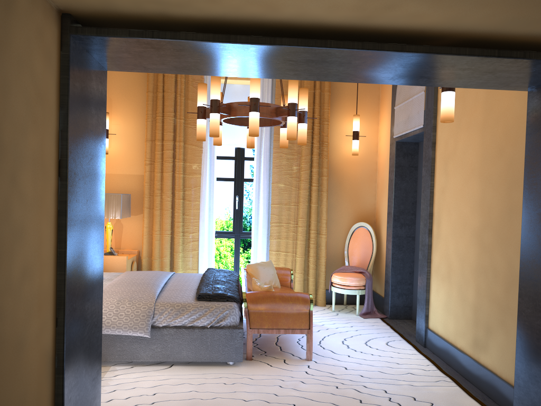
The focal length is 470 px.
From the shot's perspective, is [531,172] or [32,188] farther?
[531,172]

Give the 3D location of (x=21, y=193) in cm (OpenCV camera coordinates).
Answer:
(-90, -7, 170)

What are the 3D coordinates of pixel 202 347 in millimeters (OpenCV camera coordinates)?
(-569, 1115, 3894)

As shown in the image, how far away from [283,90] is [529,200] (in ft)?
13.1

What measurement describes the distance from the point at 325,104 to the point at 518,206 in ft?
11.3

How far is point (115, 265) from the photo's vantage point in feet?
18.2

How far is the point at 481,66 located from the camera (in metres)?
2.30

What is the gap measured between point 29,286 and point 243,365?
2506 mm

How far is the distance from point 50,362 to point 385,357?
3.09 meters

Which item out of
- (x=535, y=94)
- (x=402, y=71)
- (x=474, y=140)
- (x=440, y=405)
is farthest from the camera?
(x=474, y=140)

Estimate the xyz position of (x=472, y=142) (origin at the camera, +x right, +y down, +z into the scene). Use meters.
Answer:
(1.67, -0.58, 3.87)

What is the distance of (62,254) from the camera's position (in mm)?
2049

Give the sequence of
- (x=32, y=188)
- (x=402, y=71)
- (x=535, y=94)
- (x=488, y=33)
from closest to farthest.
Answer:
(x=32, y=188) → (x=488, y=33) → (x=402, y=71) → (x=535, y=94)

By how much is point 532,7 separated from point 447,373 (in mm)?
3071

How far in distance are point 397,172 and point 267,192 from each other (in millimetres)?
1680

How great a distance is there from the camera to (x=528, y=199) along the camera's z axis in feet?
9.02

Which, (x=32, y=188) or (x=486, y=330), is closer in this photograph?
(x=32, y=188)

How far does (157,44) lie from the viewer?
6.93 ft

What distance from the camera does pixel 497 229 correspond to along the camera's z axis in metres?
3.45

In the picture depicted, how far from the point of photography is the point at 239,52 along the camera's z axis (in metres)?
2.19

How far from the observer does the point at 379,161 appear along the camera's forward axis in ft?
21.0

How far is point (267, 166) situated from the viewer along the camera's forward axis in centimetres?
620

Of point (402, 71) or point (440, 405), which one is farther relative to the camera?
point (440, 405)
